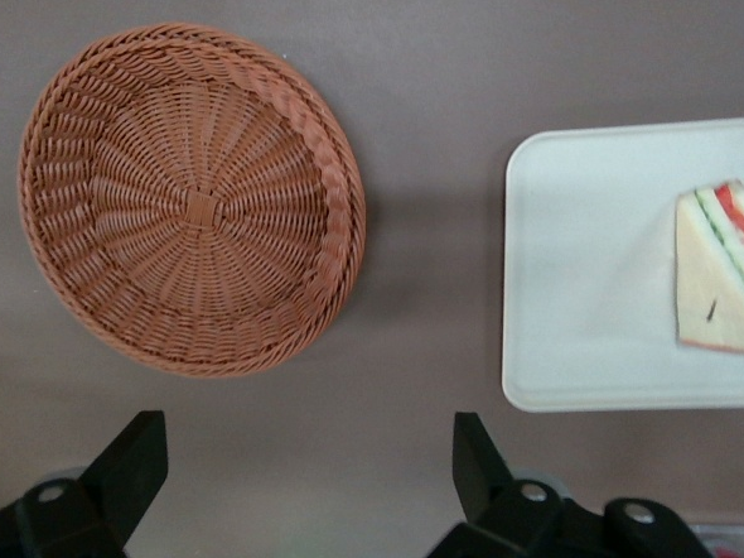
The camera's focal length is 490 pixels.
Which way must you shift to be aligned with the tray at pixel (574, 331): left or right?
right

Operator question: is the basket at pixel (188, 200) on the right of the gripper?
no

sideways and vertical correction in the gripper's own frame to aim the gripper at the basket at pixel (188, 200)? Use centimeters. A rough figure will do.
13 cm left, 6 cm up

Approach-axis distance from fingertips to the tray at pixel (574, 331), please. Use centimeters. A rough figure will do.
29 cm

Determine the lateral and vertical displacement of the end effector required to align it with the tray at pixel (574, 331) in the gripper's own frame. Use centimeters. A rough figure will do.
23 cm right, 6 cm down

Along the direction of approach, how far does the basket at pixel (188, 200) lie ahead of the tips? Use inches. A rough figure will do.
12 in

